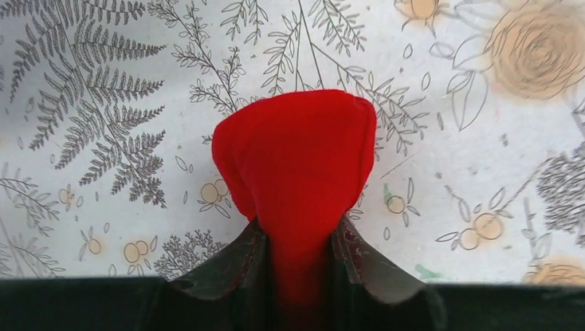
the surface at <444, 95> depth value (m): 0.150
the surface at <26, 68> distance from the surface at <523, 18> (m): 0.253
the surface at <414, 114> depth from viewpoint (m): 0.153
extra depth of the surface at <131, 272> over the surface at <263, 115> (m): 0.071
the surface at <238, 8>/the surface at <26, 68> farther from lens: surface at <26, 68>
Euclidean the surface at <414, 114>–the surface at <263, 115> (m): 0.072
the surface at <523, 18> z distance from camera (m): 0.140
